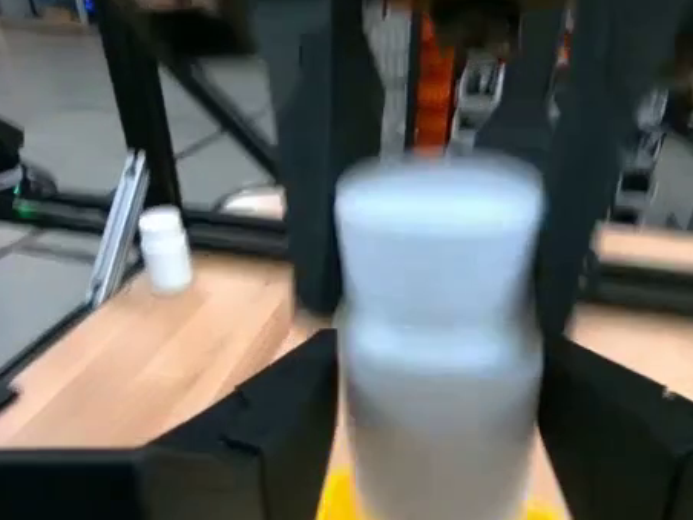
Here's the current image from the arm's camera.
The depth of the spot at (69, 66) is 506 cm.
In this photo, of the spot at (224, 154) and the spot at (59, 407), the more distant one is the spot at (224, 154).
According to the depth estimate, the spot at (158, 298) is 48 cm from the camera.
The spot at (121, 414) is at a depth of 36 cm.
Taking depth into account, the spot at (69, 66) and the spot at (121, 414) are 572 cm apart.
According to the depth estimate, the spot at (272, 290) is 49 cm from the camera.
